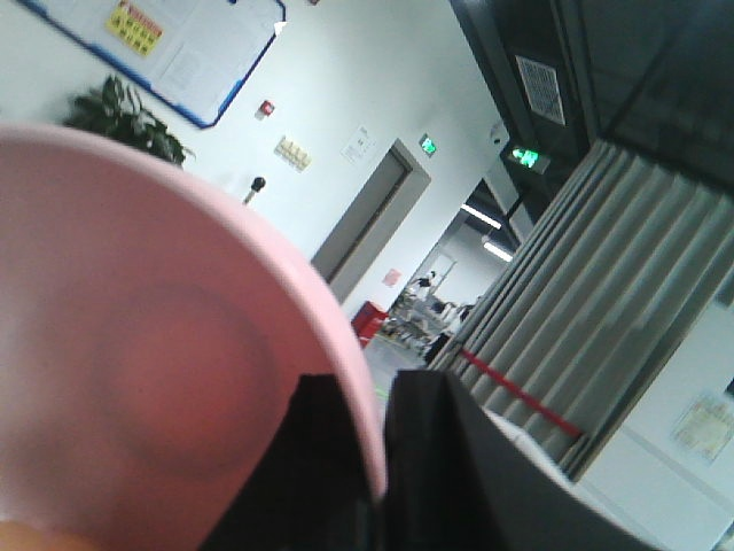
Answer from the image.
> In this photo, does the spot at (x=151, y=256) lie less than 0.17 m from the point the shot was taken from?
Yep.
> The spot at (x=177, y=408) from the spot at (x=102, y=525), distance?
Approximately 0.034 m.
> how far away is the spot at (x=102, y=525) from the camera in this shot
Approximately 0.146 m.
